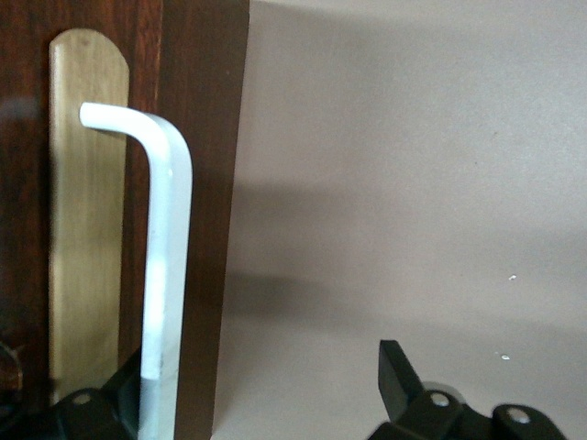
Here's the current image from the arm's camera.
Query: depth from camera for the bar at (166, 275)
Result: approx. 11.7 centimetres
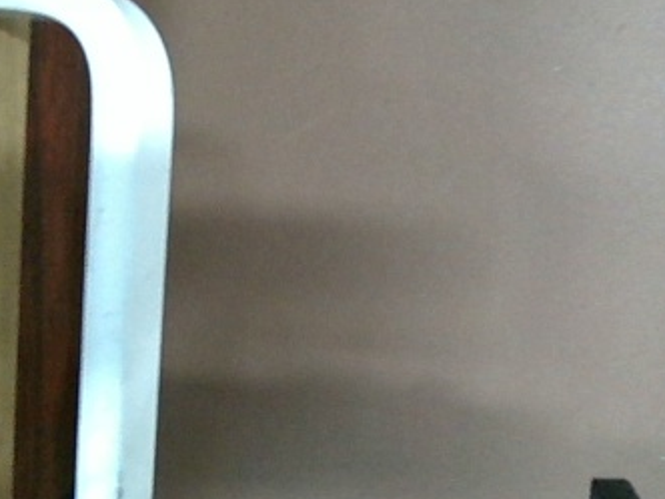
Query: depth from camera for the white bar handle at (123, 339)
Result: approx. 12.5 centimetres
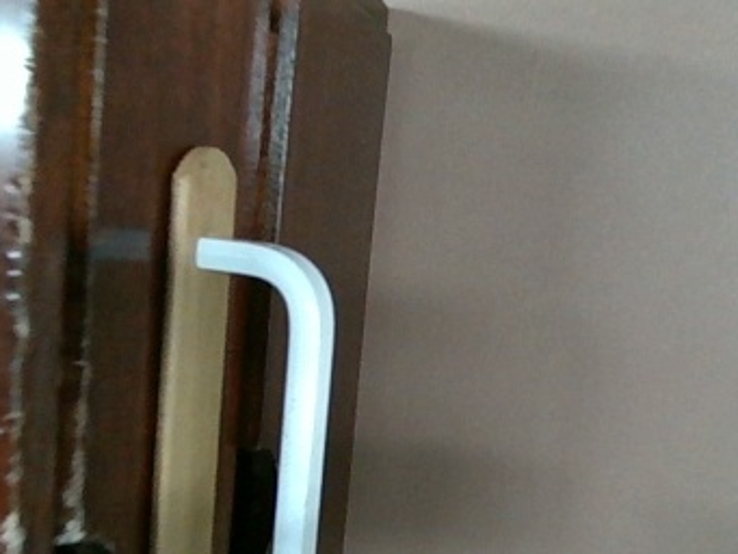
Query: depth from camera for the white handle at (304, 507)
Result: approx. 20.0 centimetres
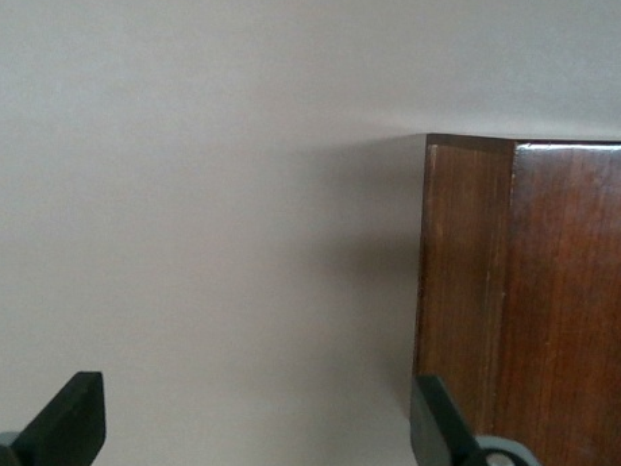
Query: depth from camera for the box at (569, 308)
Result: approx. 40.0 centimetres
